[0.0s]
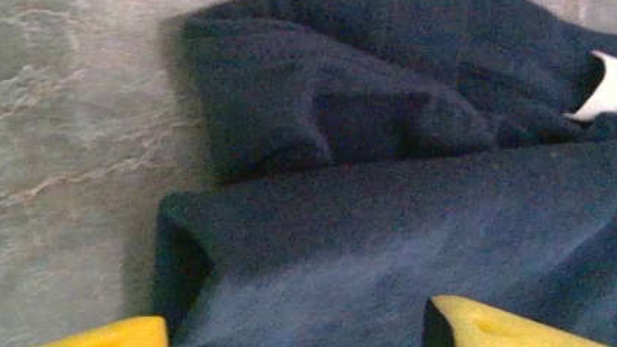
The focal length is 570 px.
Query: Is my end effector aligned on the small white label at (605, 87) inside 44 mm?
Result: No
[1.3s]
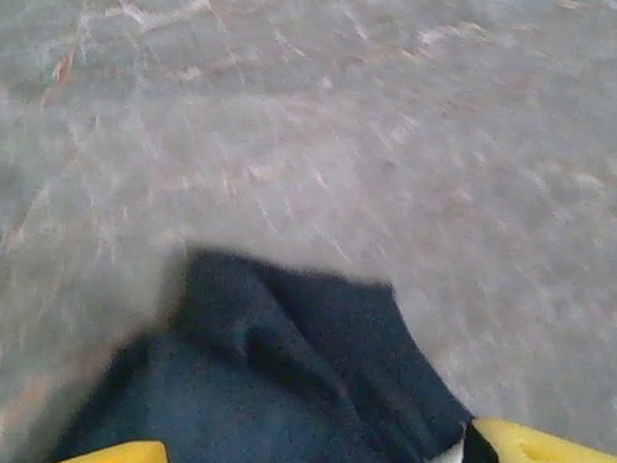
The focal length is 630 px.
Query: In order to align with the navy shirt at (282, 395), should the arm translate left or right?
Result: Left
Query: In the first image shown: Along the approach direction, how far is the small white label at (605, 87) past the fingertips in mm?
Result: 111 mm
